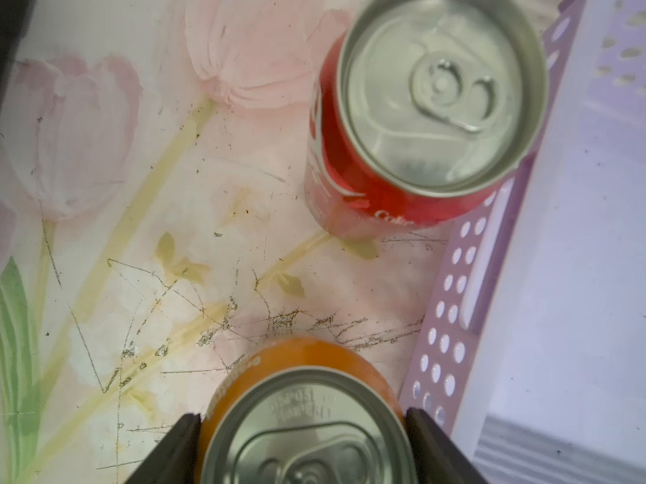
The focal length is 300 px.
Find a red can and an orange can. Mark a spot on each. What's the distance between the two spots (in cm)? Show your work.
Red can: at (430, 93), depth ≈ 7.7 cm
Orange can: at (305, 460), depth ≈ 7.9 cm
Difference across the image ≈ 9.5 cm
Depth difference = 7.9 - 7.7 = 0.2 cm
Straight-line distance = sqrt(difference across the image^2 + depth difference^2) = sqrt(9.5^2 + 0.2^2) = 9.5 cm
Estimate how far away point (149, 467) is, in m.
0.071
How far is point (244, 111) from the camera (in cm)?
19.0
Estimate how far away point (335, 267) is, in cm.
19.1
